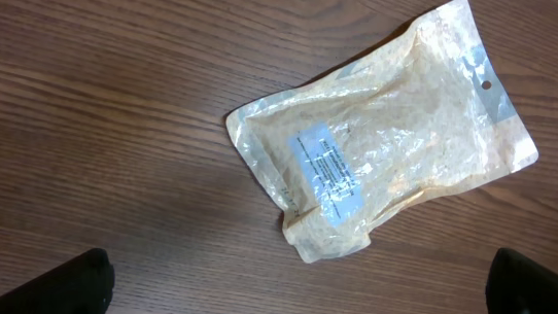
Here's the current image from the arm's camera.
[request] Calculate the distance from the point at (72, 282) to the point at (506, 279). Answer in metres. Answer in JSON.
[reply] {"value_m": 0.105}
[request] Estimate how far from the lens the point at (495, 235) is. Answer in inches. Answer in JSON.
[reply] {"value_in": 13.0}
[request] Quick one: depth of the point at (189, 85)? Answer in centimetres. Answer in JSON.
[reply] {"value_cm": 25.7}
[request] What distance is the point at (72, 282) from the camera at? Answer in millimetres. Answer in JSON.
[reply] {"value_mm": 78}
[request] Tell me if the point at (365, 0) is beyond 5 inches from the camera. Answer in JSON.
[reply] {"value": true}
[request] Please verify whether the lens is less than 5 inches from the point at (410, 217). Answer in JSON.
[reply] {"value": false}
